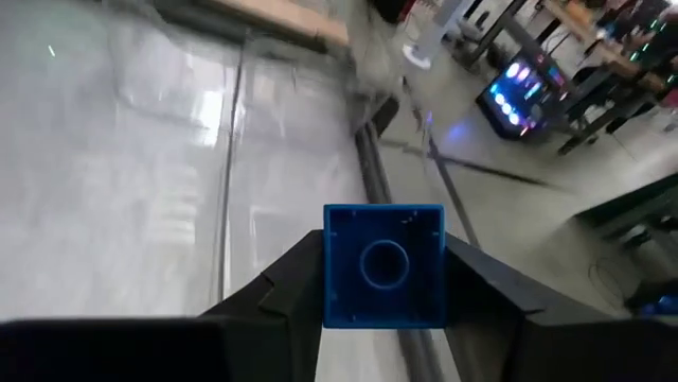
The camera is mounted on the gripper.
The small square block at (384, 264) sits 9 centimeters from the camera.
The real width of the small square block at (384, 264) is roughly 3 centimeters.
